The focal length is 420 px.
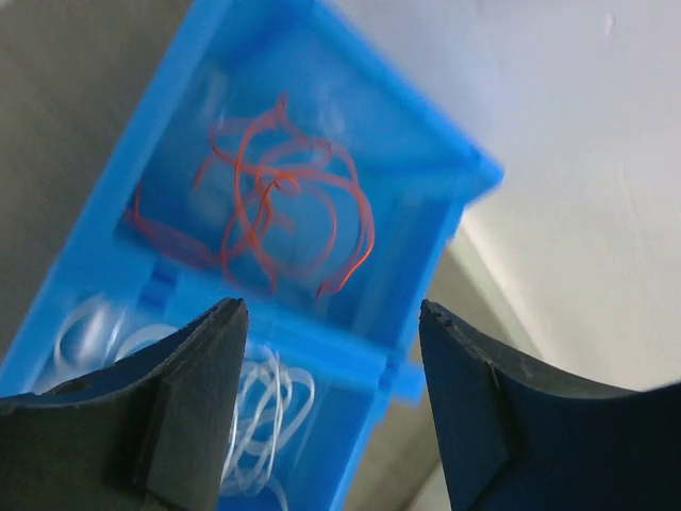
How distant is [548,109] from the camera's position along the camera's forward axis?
0.272 m

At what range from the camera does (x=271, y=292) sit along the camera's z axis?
1.021ft

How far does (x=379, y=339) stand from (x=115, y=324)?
18.4 cm

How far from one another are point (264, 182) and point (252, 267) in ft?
0.202

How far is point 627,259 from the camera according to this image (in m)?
0.327

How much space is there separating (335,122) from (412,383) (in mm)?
173

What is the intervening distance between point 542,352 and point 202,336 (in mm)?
531

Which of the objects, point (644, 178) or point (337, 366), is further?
point (644, 178)

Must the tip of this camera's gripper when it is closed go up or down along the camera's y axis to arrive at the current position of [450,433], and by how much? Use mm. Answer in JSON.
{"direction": "down", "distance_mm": 28}

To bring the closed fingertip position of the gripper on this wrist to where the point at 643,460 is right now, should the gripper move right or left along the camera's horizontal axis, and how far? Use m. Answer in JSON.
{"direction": "right", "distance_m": 0.037}

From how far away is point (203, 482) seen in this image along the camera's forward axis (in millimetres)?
101

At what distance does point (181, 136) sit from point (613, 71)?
0.843ft

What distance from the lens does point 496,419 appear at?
0.078 m

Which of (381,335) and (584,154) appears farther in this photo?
(381,335)

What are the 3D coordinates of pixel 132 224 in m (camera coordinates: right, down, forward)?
(-0.127, -0.020, 0.253)

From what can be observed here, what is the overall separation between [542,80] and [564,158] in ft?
0.202

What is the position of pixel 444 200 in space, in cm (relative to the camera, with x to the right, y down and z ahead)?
(8.0, -4.5, 32.8)

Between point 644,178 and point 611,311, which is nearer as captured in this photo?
point 644,178

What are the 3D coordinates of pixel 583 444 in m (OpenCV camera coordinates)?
(0.031, 0.024, 0.053)

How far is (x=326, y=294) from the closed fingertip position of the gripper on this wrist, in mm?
188

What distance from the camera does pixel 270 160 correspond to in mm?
299

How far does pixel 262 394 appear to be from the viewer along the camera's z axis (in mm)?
310

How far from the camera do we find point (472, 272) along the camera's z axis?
0.444 meters

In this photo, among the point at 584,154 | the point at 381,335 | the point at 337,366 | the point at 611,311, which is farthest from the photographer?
the point at 611,311

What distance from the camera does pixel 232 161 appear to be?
0.284m

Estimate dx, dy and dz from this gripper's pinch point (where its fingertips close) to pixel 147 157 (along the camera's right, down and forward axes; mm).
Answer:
(-71, -57, 10)

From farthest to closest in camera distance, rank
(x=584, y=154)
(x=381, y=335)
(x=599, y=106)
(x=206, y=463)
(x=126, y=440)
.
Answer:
(x=381, y=335), (x=584, y=154), (x=599, y=106), (x=206, y=463), (x=126, y=440)
